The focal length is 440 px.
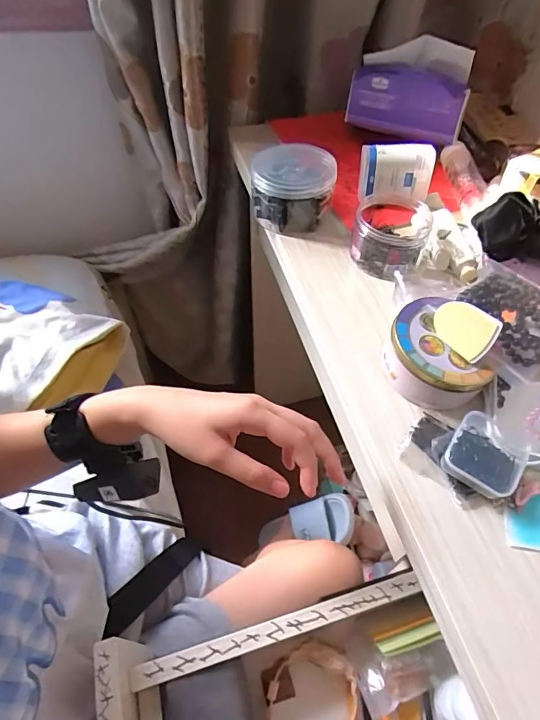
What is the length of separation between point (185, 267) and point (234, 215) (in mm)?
262

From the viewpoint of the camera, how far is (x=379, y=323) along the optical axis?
437 millimetres

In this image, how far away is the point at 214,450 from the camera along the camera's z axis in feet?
0.975

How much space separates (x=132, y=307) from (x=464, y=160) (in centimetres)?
82.3

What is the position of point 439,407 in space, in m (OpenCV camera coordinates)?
(0.149, 0.042, 0.373)

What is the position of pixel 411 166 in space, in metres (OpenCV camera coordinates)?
(0.166, -0.225, 0.511)

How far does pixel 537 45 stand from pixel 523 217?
0.383 metres

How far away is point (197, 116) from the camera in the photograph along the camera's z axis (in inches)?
24.94

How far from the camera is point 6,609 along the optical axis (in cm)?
23.4

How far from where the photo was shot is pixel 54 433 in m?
0.332

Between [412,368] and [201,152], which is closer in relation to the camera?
[412,368]

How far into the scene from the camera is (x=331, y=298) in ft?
1.542

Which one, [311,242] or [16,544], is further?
[311,242]

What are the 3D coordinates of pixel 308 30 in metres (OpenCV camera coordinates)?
(0.070, -0.571, 0.788)

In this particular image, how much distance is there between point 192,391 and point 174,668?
0.202 meters

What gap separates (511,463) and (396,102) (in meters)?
0.490

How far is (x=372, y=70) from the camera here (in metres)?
0.565

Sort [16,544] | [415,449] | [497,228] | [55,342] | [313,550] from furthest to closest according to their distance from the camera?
[55,342], [313,550], [497,228], [415,449], [16,544]

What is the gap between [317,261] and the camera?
0.500 m

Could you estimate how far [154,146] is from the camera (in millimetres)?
716

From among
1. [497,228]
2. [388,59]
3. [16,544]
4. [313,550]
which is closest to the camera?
[16,544]

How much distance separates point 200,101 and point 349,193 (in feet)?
0.792

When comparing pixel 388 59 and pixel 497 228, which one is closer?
pixel 497 228
